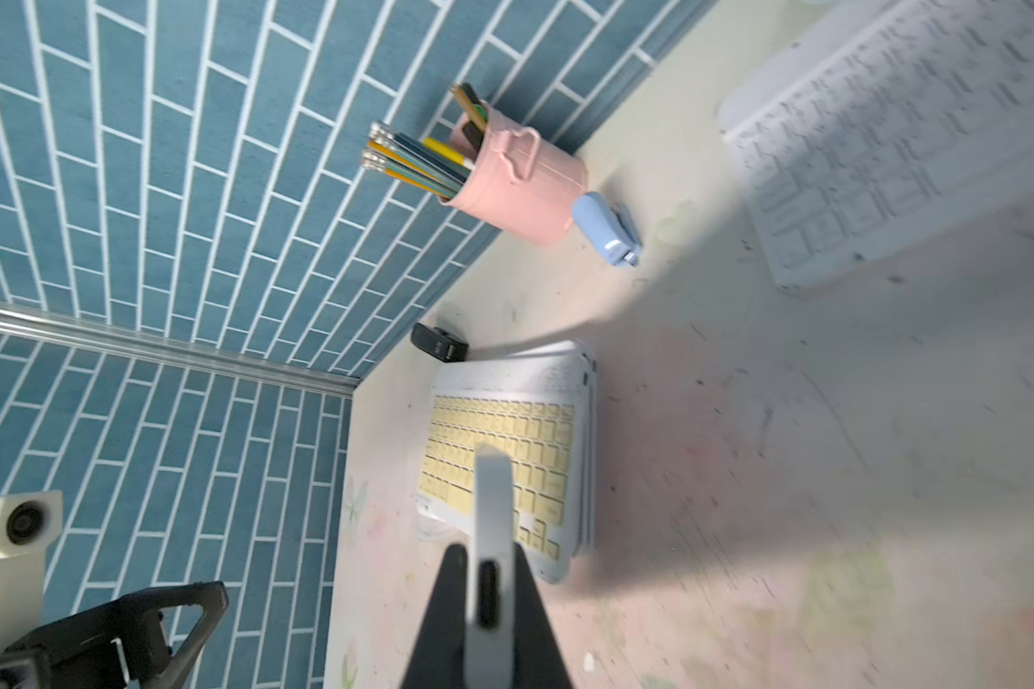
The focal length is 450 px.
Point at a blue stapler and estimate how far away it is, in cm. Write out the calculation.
Location: (607, 224)
Opposite edges: (584, 194), (636, 264)
Size in pixels = sqrt((636 - 584)^2 + (264 - 194)^2) = 87 px
Real size ≈ 6.6 cm
Depth = focal length * real size / size in pixels = 450 * 6.6 / 87 = 34.1 cm
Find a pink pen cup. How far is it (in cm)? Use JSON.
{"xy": [527, 180], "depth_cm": 39.6}
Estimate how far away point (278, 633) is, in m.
0.70
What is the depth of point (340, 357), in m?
0.88
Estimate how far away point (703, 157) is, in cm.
32.6
